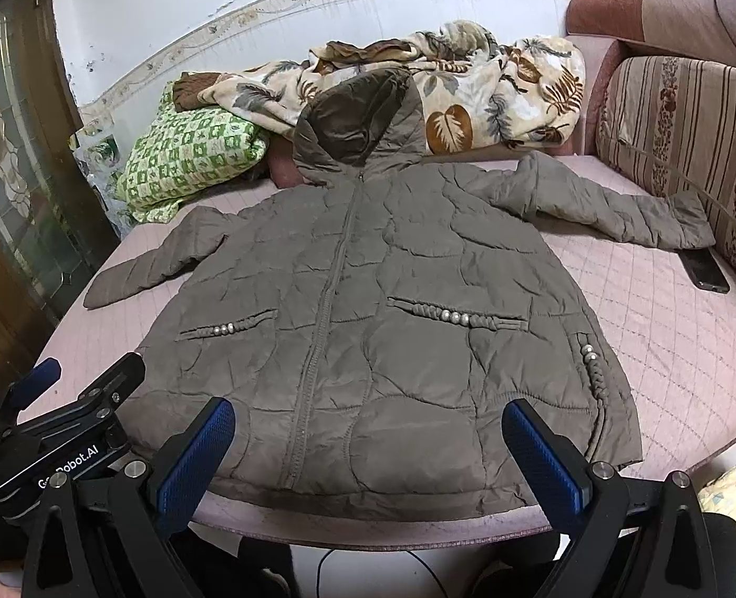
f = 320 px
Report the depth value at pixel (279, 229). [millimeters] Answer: Approx. 501 mm.
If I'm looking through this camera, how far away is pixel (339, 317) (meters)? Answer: Approx. 0.327 m.
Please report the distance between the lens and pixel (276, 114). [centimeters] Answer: Approx. 64.4 cm.
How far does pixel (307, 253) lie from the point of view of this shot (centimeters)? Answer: Approx. 43.4 cm.
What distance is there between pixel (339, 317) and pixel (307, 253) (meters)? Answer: Approx. 0.144 m.
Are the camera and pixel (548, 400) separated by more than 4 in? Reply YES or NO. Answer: YES.
